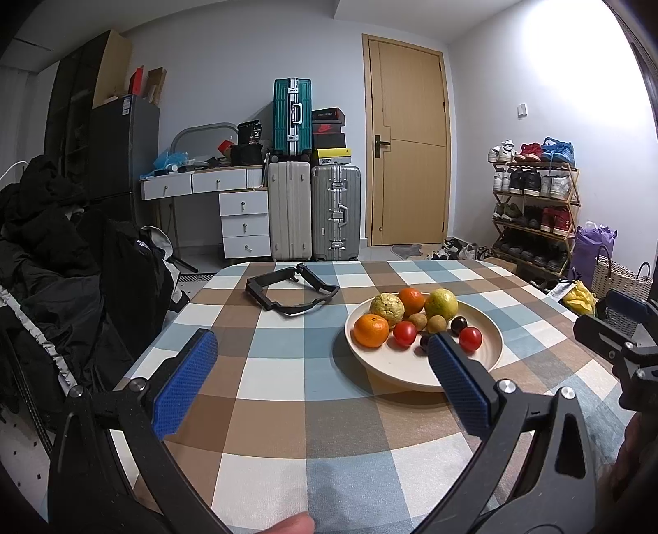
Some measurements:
Prompt: what depth is the spot at pixel (x=386, y=96) at
(Unit: metres)
Response: About 2.07m

Prompt: More than 0.95m between the camera and the spot at pixel (x=337, y=240)? (Y/N)
Response: Y

Prompt: What's the distance from my viewpoint to the spot at pixel (x=470, y=163) (metres)?
Response: About 2.13m

Prompt: What's the straight distance from the spot at pixel (x=470, y=163) over to the spot at pixel (x=386, y=96) (metres)?
Response: About 1.08m

